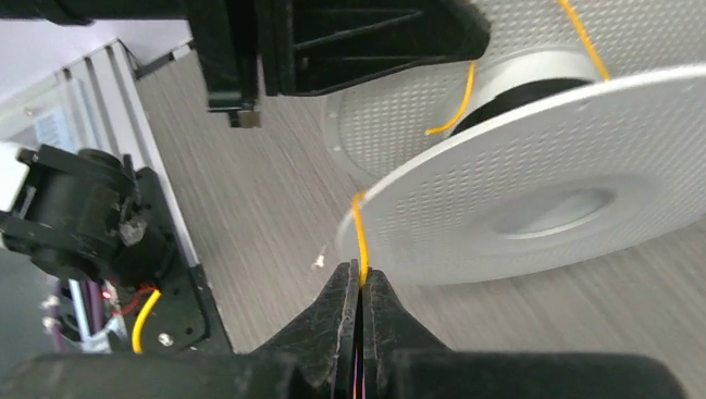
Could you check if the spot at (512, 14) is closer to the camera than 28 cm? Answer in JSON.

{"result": true}

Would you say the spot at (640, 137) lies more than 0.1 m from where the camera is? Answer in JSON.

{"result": true}

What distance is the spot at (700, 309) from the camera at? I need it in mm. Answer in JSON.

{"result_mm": 327}

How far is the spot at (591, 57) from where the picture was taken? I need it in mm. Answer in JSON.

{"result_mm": 202}

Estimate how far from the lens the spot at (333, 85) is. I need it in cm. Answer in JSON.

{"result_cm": 17.3}

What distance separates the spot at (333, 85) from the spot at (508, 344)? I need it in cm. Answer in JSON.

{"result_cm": 26.2}

